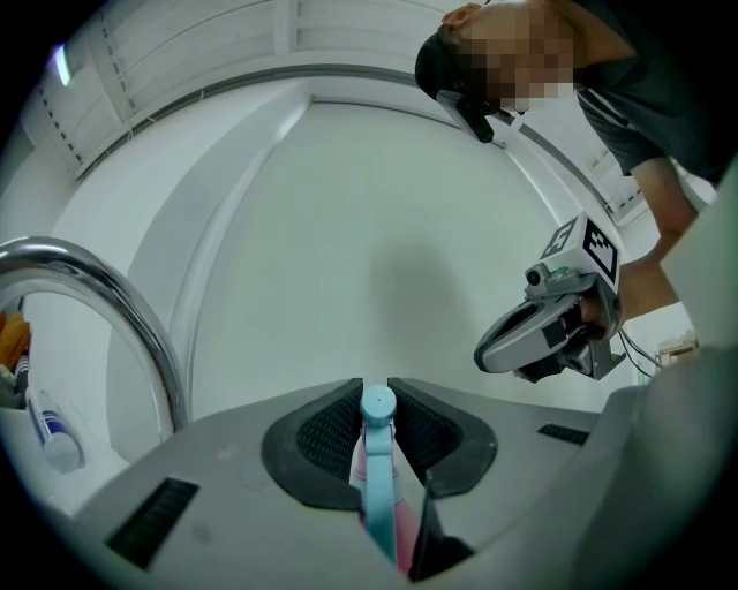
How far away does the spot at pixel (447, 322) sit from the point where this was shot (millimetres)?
The camera is 377 mm from the spot at pixel (447, 322).
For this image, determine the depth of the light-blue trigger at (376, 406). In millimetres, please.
Estimated at 87 mm.
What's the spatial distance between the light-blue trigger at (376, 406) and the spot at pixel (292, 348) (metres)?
It's about 0.282 m.
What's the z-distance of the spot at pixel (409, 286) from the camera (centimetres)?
Roughly 39.3 cm.
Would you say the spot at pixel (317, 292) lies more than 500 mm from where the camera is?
No.
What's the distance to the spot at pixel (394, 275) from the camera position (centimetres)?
Depth: 39.7 cm.
